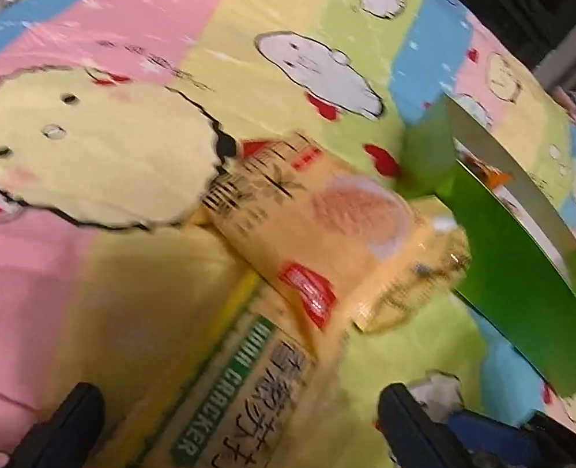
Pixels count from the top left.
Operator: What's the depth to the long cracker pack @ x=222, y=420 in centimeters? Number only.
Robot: 9.2
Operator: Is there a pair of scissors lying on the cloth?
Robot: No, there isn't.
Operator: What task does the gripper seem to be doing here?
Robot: It seems to be picking up snack packets, perhaps to put them in the open box.
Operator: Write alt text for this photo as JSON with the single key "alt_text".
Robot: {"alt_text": "Snack packets on a pastel cartoon-print cloth beside an open green box, seen from a gripper camera"}
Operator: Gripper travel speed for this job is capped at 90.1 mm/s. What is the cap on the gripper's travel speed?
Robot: The gripper's travel speed is capped at 90.1 mm/s.
